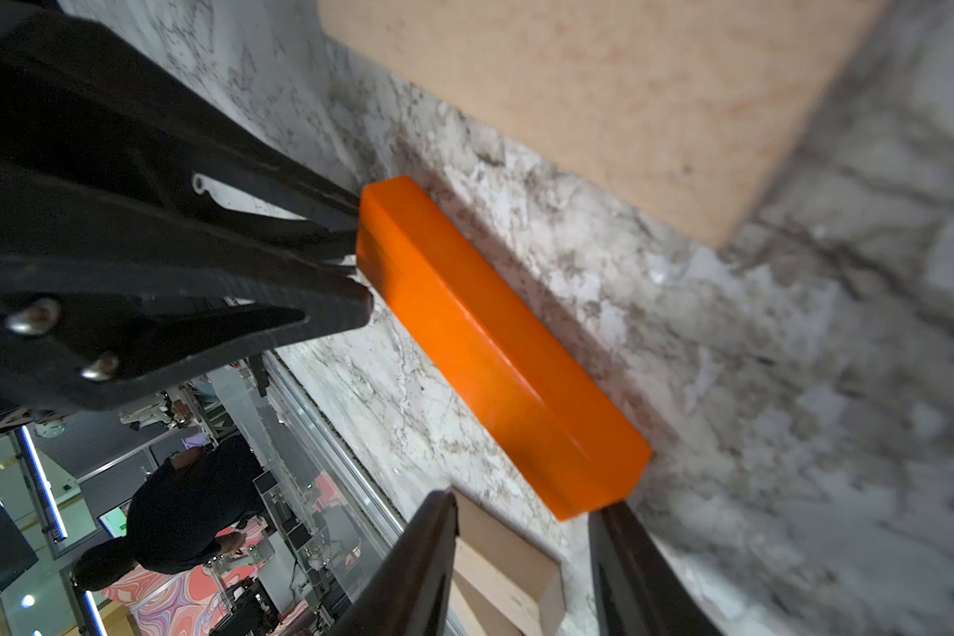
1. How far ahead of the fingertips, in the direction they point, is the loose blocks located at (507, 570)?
1.5 cm
